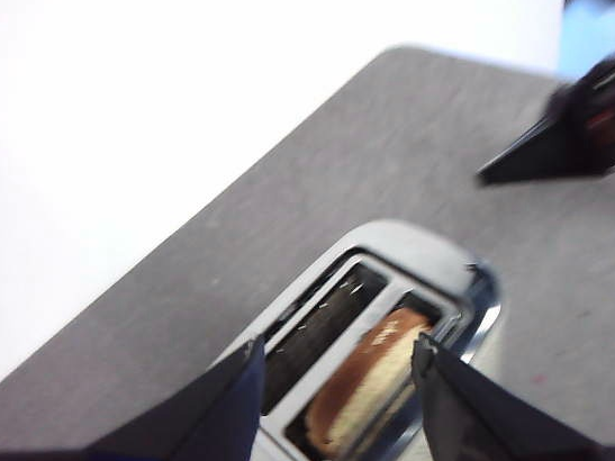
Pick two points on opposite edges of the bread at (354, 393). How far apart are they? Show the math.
Actual size ≈ 10.7 cm
Opposite edges: (313, 444), (419, 314)
Size in the image = sqrt((419 - 313)^2 + (444 - 314)^2) = 168 px
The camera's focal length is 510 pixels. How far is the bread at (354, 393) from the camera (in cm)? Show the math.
Distance from the camera = focal length * actual size / size in the image = 510 * 10.7 / 168 = 32.5 cm
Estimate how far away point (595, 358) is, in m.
0.513
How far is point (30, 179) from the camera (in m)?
0.576
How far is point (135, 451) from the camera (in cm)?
7.7
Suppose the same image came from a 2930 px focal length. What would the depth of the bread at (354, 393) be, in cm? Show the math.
Distance from the camera = focal length * actual size / size in the image = 2930 * 10.7 / 168 = 186.6 cm
